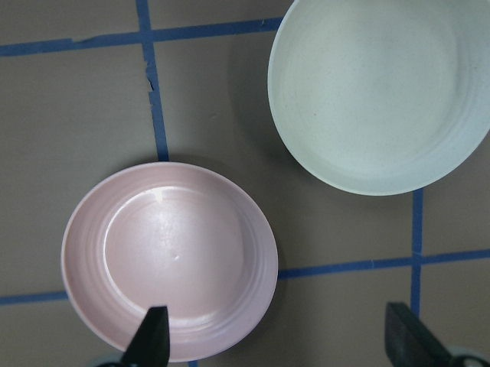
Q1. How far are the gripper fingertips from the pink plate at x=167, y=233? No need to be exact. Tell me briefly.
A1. 0.21 m in a straight line.

